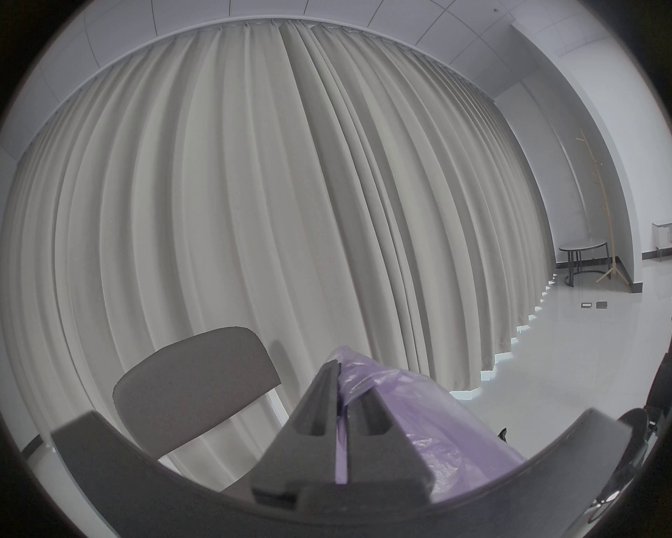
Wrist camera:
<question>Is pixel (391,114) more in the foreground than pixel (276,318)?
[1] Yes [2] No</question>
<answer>2</answer>
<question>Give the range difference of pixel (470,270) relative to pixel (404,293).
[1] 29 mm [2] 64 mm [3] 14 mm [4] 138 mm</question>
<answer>4</answer>
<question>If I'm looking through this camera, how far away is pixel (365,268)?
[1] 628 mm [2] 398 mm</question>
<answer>1</answer>
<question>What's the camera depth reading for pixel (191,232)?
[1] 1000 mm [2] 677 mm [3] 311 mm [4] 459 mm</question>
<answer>4</answer>
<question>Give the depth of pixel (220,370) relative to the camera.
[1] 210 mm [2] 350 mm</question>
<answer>2</answer>
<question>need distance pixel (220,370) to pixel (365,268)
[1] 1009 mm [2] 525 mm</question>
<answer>2</answer>
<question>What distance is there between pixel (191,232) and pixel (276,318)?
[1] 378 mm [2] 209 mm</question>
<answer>1</answer>
